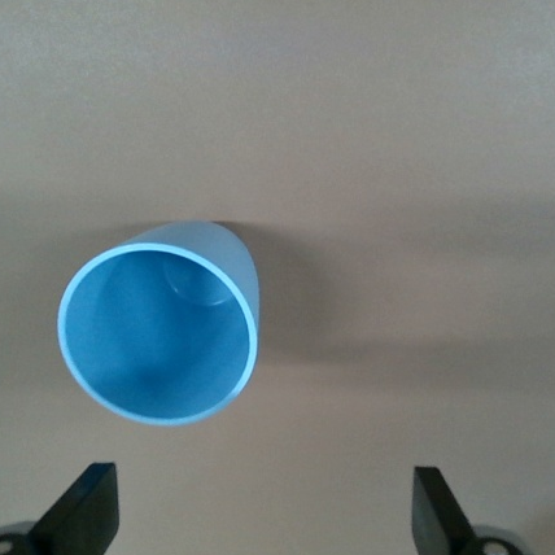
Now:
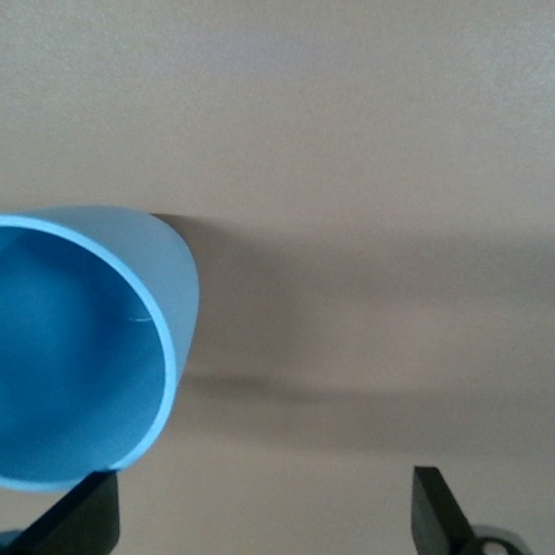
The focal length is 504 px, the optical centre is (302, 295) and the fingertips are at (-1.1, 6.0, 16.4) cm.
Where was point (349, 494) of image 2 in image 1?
[376, 425]
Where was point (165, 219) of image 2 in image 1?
[225, 225]
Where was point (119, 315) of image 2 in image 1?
[193, 302]
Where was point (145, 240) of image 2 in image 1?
[221, 245]
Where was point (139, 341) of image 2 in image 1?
[212, 321]
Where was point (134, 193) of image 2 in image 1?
[198, 206]
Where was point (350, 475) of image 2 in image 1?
[378, 409]
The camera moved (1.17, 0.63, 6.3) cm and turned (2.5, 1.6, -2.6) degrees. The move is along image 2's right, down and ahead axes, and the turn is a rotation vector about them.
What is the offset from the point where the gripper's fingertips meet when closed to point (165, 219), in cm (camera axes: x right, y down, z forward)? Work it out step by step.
Same point in image 1: (225, 225)
Lens distortion: small
Without the rotation = (225, 225) rotated by (-2.5, -1.6, 2.6) degrees = (214, 243)
Disparity in x = 214 - 165 = 49 px
Pixels from centre = 214 - 302 = -88 px
Depth = (focal length × move right - pixels from centre × move ahead) / disparity = (504 × 1.17 - (-88) × 6.3) / 49 = (589.68 - (-554.4)) / 49 = 1144.08 / 49 = 23.3 cm
Right of the camera = (x - centre x) × depth / focal length = (165 - 302) × 23.3 / 504 = -6.3 cm
Down from the camera = (y - centre y) × depth / focal length = (219 - 295) × 23.3 / 504 = -3.5 cm
Offset = (right, down, depth) - fingertips = (-6.3, -3.5, 23.3) - (-1.1, 6.0, 16.4) = (-5.2, -9.5, 6.9) cm
Would closing now pinch that exact spot? no
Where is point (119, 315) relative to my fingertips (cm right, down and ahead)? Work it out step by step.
Same point in image 1: (193, 302)
Lens distortion: small
Without the rotation = (193, 302) rotated by (-2.5, -1.6, 2.6) degrees = (177, 319)
Disparity in x = 177 - 119 = 58 px
Pixels from centre = 177 - 302 = -125 px
Depth = (focal length × move right - pixels from centre × move ahead) / disparity = (504 × 1.17 - (-125) × 6.3) / 58 = (589.68 - (-787.5)) / 58 = 1377.18 / 58 = 23.7 cm
Right of the camera = (x - centre x) × depth / focal length = (119 - 302) × 23.7 / 504 = -8.6 cm
Down from the camera = (y - centre y) × depth / focal length = (315 - 295) × 23.7 / 504 = 0.9 cm
Offset = (right, down, depth) - fingertips = (-8.6, 0.9, 23.7) - (-1.1, 6.0, 16.4) = (-7.5, -5.1, 7.3) cm
Would closing now pinch that exact spot? no
